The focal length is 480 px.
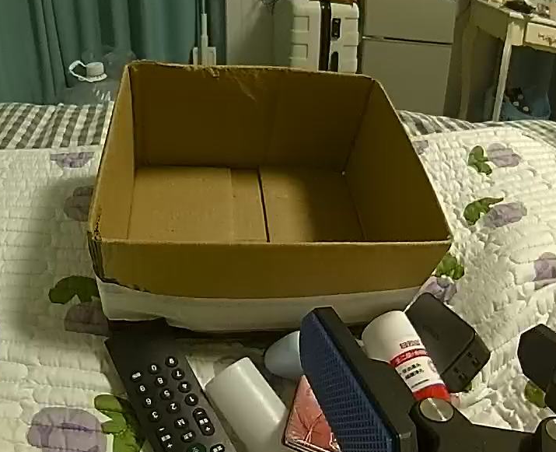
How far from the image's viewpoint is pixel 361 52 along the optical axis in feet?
5.802

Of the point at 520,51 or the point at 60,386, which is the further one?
the point at 520,51

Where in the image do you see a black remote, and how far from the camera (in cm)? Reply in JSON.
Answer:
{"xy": [191, 440], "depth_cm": 24.9}

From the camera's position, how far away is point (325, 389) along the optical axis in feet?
0.356

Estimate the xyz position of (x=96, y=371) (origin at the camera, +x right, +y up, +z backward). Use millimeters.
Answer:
(-110, -94, -277)

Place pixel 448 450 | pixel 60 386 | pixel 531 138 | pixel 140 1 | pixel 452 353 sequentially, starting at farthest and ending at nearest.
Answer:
pixel 140 1, pixel 531 138, pixel 452 353, pixel 60 386, pixel 448 450

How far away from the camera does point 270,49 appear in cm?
211.5

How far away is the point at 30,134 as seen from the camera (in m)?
0.478

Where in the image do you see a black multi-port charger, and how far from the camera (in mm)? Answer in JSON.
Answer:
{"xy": [452, 339], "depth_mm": 310}

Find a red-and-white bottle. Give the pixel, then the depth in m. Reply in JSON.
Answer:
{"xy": [405, 351], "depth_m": 0.295}

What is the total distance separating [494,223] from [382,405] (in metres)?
0.389

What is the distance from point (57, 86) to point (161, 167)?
79.36 inches

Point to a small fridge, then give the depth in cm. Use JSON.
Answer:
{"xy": [409, 28], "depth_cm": 172.7}

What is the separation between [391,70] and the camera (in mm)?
1814

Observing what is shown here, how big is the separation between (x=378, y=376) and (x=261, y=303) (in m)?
0.197

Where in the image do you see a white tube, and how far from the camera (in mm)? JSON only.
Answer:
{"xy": [269, 432], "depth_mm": 258}

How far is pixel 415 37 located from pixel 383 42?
0.142 m

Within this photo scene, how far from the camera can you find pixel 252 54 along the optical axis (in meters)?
2.136

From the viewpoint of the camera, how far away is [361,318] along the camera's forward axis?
326mm

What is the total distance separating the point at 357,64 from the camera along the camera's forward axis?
1796mm

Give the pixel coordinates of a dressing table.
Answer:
(545, 36)

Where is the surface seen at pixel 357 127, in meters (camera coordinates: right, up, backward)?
(0.077, 0.089, -0.440)

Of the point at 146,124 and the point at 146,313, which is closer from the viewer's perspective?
the point at 146,313
